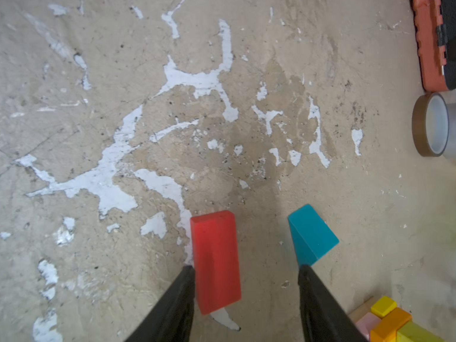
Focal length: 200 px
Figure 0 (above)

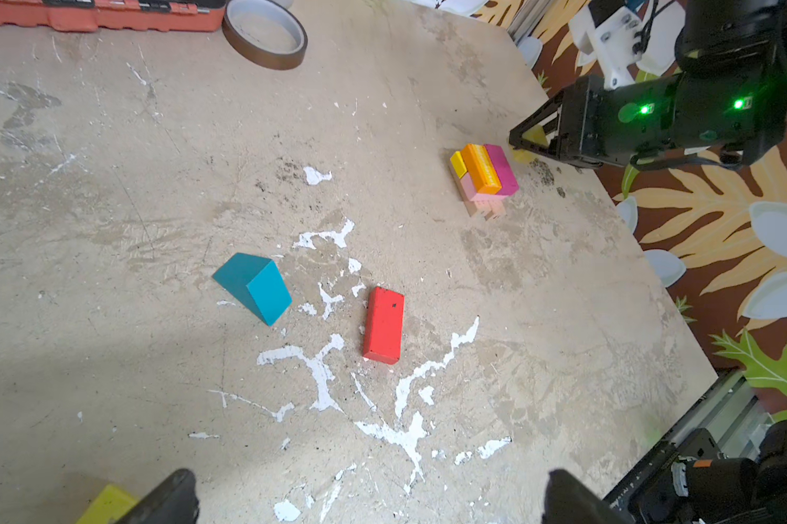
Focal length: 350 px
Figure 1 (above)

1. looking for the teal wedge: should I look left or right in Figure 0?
right
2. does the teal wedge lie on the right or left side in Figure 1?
left
